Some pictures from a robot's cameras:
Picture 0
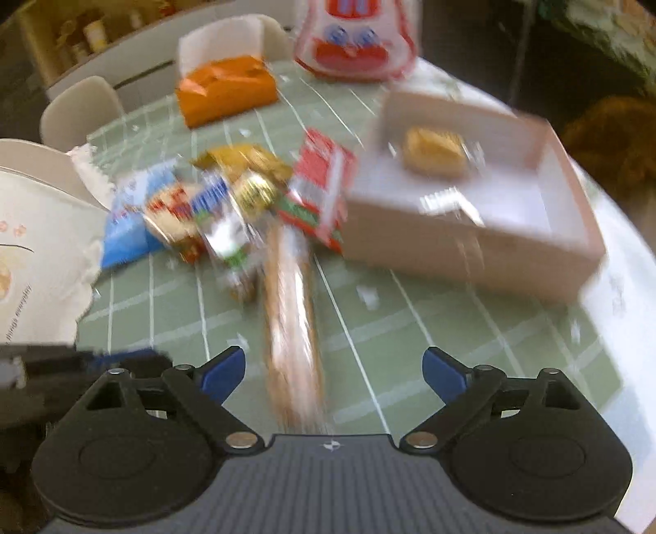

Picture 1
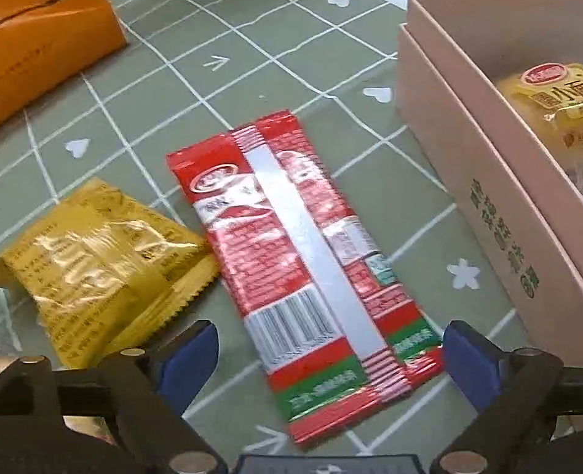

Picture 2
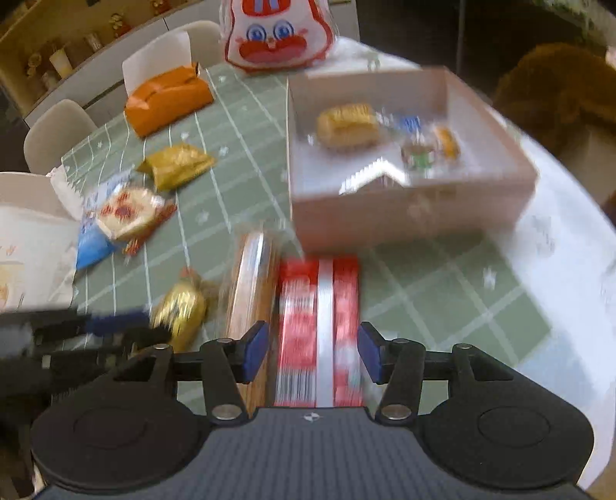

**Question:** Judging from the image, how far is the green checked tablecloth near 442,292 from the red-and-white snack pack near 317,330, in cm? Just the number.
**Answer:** 9.9

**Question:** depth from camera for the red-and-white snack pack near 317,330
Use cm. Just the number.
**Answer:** 19.2

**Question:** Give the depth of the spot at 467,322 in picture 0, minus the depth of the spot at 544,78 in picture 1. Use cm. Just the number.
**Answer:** 3.1

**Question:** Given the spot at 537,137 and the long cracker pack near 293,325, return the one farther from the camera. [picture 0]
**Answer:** spot at 537,137

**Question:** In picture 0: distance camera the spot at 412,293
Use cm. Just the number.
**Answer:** 22.1

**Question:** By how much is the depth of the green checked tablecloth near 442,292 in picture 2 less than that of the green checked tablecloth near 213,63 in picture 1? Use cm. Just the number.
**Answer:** 6.7

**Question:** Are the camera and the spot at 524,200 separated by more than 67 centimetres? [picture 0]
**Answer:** nope

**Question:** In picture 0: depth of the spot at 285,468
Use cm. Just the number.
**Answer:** 4.8

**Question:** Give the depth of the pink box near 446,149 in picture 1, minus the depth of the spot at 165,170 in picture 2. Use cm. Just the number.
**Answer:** -11.8

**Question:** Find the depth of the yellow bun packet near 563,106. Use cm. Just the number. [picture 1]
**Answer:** 16.2

